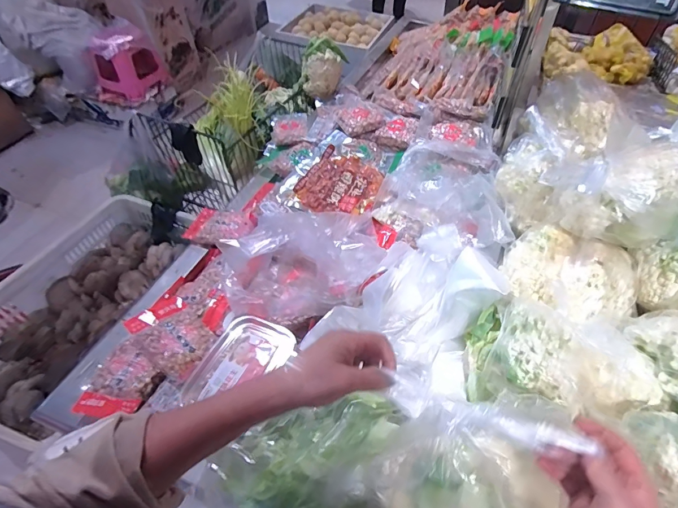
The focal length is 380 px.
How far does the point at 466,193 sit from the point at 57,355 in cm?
99.1

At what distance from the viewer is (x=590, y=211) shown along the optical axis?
20.81 inches

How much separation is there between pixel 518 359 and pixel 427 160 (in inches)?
19.45

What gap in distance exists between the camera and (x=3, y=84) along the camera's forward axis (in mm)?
2196

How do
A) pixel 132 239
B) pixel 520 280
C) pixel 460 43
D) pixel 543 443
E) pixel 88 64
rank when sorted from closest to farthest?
pixel 543 443 → pixel 520 280 → pixel 132 239 → pixel 460 43 → pixel 88 64

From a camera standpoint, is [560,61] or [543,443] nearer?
[543,443]

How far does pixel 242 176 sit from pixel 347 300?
70.5 cm

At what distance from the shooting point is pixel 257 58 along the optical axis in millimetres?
1426

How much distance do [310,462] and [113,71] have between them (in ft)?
8.078

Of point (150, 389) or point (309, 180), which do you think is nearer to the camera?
point (150, 389)

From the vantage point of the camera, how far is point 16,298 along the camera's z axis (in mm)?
977

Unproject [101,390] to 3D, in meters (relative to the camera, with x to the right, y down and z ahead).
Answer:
(-0.370, 0.216, 0.652)

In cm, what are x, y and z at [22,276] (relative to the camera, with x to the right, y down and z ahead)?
(-73.1, 5.3, 98.1)

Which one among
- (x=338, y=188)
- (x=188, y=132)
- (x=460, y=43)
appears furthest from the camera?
(x=460, y=43)

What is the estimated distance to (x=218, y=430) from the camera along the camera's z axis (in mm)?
342

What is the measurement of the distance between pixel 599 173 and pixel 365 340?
14.81 inches

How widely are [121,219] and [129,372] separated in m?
0.660

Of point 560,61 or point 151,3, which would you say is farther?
point 151,3

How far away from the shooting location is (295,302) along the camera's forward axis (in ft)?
2.262

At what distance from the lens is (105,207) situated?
1134mm

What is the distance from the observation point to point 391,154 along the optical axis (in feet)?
3.043

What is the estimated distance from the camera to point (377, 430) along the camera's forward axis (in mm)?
477

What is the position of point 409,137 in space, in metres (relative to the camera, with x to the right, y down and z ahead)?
(0.167, -0.270, 0.876)
